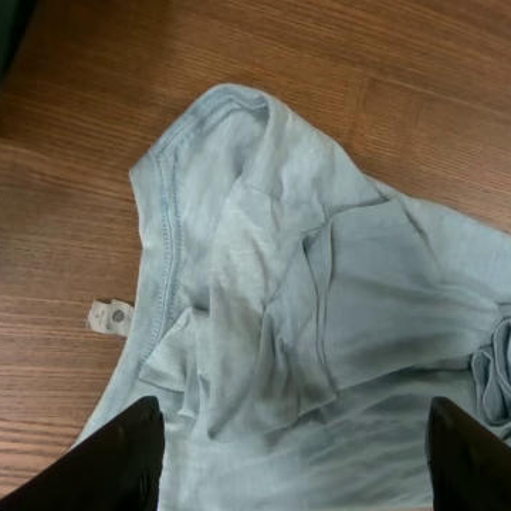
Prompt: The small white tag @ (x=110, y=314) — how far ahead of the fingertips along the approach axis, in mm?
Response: about 131 mm

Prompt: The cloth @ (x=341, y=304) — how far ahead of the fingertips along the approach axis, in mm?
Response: about 169 mm

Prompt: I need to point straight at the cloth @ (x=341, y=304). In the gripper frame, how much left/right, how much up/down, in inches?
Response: 1.0 in right, then 3.0 in down

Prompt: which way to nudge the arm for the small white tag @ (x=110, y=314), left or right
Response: left

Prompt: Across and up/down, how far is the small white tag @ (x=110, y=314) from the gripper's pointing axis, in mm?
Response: 98 mm left, then 60 mm down

